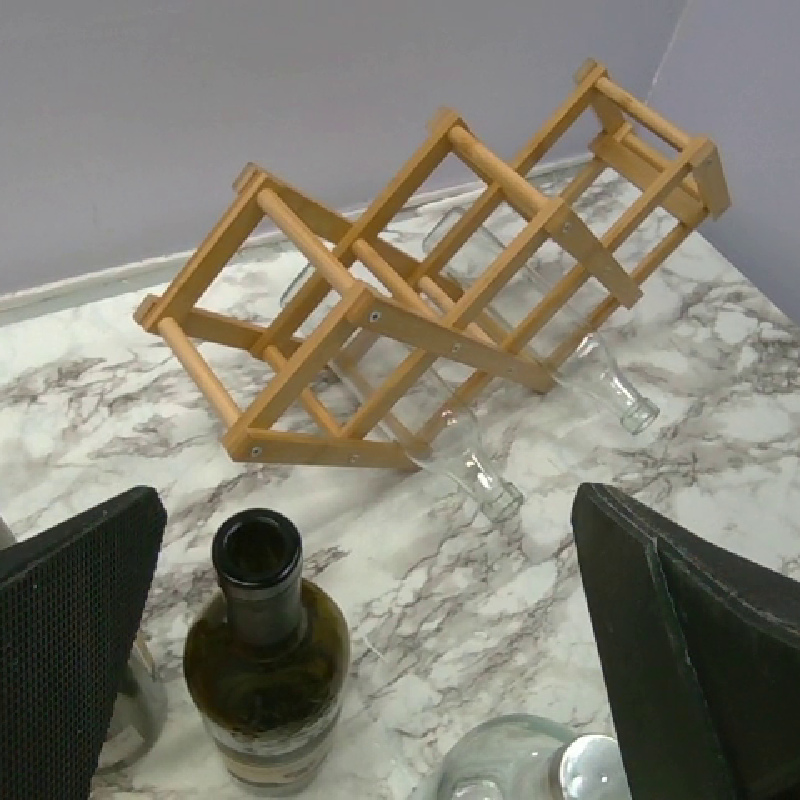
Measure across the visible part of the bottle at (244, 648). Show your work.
True span ~ 7.0 cm
Edge pixels: (186, 637), (347, 668)
Apparent span = sqrt((347 - 186)**2 + (668 - 637)**2) = 164 px
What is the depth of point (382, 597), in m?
0.54
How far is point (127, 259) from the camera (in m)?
0.70
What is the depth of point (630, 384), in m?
0.68
